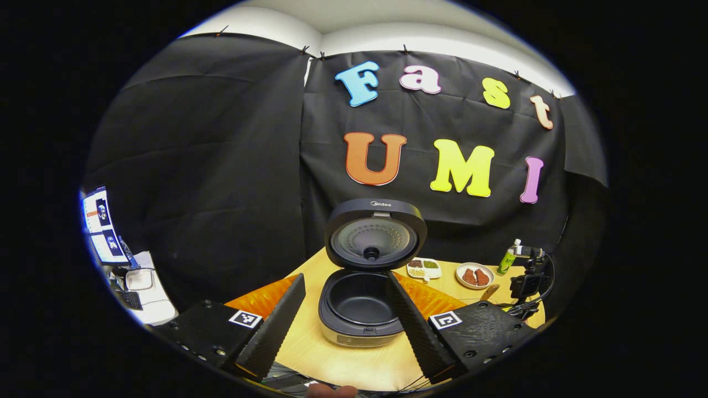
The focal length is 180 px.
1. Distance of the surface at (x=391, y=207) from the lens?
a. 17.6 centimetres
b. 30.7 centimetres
b.
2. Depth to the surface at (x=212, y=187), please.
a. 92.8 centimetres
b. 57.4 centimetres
b.
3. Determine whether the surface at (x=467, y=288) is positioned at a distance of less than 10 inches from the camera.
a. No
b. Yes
a.
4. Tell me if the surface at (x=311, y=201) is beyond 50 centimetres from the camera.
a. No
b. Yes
b.
